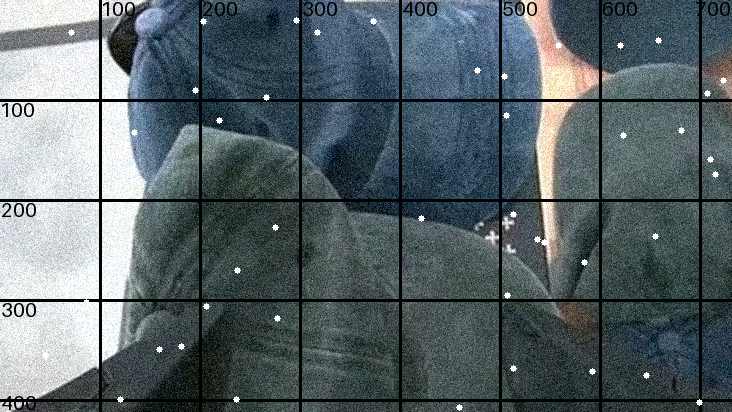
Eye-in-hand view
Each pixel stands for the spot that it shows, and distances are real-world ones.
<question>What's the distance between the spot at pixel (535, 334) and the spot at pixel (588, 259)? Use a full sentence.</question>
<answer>The vector from the spot at pixel (535, 334) to the spot at pixel (588, 259) has a length of 0.323 meters.</answer>
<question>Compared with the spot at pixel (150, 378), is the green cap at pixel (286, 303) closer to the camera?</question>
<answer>No.</answer>
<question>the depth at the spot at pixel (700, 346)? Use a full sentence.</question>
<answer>Relative to the camera, the spot at pixel (700, 346) sits at a depth of 0.410 meters.</answer>
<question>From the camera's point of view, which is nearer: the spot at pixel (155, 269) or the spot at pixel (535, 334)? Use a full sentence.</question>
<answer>Comparing the spot at pixel (155, 269) with the spot at pixel (535, 334), the nearer to the camera is the spot at pixel (535, 334).</answer>
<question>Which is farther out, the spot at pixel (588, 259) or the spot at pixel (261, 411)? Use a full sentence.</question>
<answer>Of the two, the spot at pixel (588, 259) and the spot at pixel (261, 411), the farther is the spot at pixel (588, 259).</answer>
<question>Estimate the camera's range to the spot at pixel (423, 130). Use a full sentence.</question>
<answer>From where the picture was taken, the spot at pixel (423, 130) is about 0.295 meters away.</answer>
